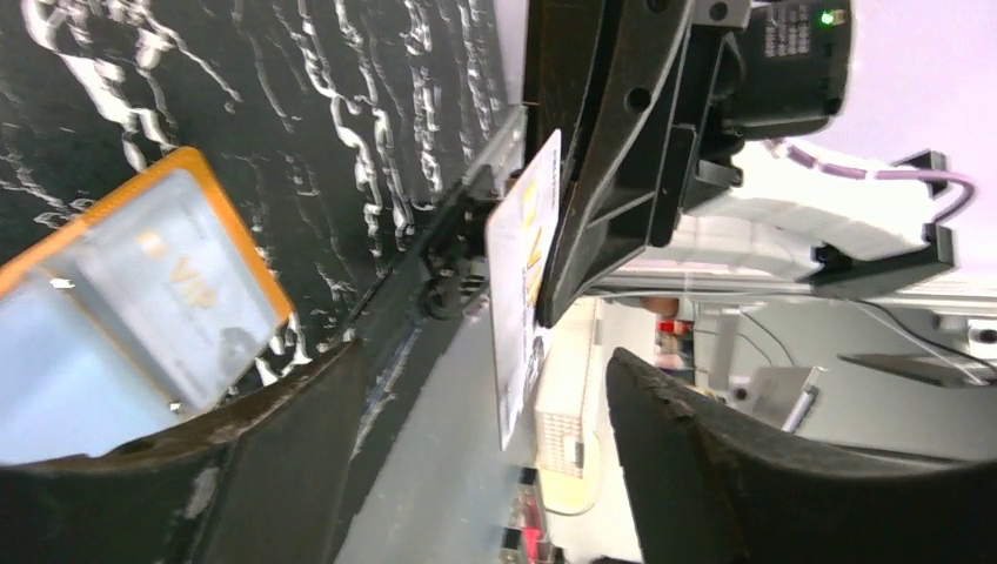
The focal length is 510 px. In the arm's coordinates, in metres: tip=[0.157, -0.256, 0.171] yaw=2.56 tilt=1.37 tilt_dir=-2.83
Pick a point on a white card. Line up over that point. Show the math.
White card: pixel (521, 226)
Spot straight below the gripper: (481, 347)
Gap right in the picture ≈ -0.017 m (measured in the arm's xy plane; from this camera angle, the point appears right of the landing spot)
Gap up in the picture ≈ 0.033 m
Picture right, in the arm's axes = (cos(yaw), sin(yaw)) = (cos(2.56), sin(2.56)) = (-0.836, 0.549)
Picture up, in the arm's axes = (-sin(yaw), cos(yaw)) = (-0.549, -0.836)
Move = gap right * picture right + gap up * picture up = -0.017 * (-0.836, 0.549) + 0.033 * (-0.549, -0.836) = (-0.004, -0.037) m
Goal = tip + move = (0.157, -0.256) + (-0.004, -0.037) = (0.153, -0.293) m
Distance to move = sqrt((-0.004)^2 + (-0.037)^2) = 0.037 m
Lined up before the move (within 0.02 m)? 0.037 >= 0.02, so no
